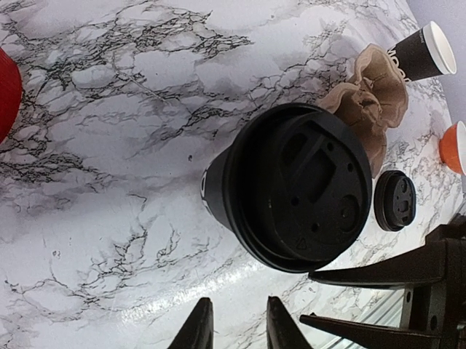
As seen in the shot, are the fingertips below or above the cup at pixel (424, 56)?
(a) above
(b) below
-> b
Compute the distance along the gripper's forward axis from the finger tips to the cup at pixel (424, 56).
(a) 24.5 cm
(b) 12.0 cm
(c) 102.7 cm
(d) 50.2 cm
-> a
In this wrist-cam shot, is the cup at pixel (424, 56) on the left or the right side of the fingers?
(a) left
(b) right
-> b
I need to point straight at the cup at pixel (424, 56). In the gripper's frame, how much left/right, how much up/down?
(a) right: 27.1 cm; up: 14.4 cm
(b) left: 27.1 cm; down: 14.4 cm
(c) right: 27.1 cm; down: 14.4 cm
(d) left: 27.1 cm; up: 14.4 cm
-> a
